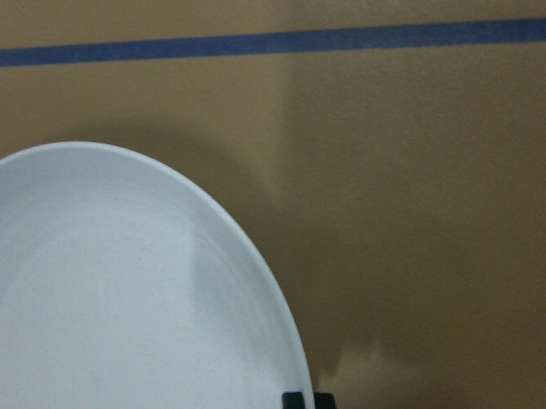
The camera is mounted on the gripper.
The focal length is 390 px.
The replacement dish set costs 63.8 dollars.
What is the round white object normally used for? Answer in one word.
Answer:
Serving
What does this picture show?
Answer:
A close view of part of a round white plate on a tan surface with a dark blue stripe running across it.
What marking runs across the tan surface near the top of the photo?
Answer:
A dark blue stripe
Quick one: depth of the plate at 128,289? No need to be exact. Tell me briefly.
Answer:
The plate at 128,289 sits about 195 mm away.
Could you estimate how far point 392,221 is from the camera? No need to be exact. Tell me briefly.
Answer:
Its depth is about 178 mm.
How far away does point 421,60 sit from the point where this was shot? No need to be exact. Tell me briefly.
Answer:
Estimated at 177 mm.
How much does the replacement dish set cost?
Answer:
63.8 dollars
